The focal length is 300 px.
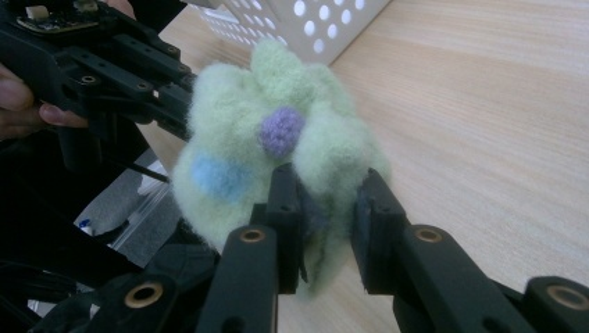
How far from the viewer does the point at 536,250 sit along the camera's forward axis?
114mm

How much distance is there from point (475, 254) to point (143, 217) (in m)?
1.390

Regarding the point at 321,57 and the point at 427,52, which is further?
the point at 321,57

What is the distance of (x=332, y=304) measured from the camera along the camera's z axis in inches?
5.52

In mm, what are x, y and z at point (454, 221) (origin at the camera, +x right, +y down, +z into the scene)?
(71, 24, 133)

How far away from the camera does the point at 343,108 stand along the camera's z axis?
0.117 m

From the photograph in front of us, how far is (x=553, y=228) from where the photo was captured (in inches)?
4.52

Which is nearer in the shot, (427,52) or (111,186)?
(427,52)

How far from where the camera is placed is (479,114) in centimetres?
15.3

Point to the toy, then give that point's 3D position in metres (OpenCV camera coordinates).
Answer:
[278,139], at (-0.005, -0.009, 0.097)

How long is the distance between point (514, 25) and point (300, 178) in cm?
16.9

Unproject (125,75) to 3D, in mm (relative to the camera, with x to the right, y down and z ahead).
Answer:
(-84, -45, 149)

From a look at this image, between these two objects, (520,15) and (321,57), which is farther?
(321,57)

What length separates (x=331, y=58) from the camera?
22.7cm

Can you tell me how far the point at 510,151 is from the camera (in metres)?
0.137

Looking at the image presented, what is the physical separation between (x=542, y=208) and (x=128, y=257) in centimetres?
137.9

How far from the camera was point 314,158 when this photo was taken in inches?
3.54

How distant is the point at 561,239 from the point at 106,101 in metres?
0.199
